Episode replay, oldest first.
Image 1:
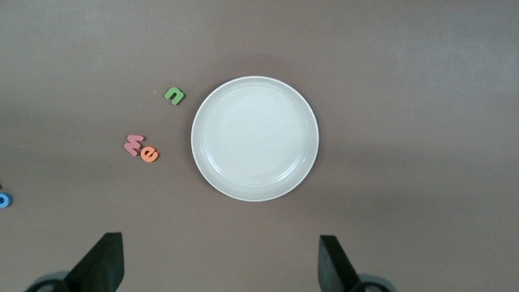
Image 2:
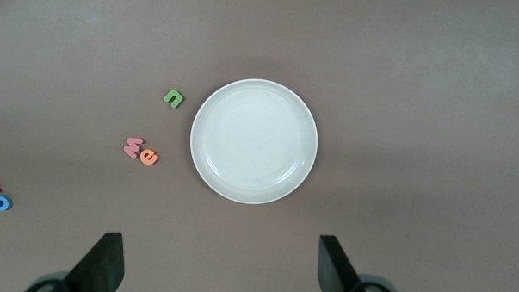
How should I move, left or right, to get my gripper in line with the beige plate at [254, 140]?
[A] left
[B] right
B

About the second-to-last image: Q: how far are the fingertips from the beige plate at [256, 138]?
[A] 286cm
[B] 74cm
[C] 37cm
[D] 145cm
C

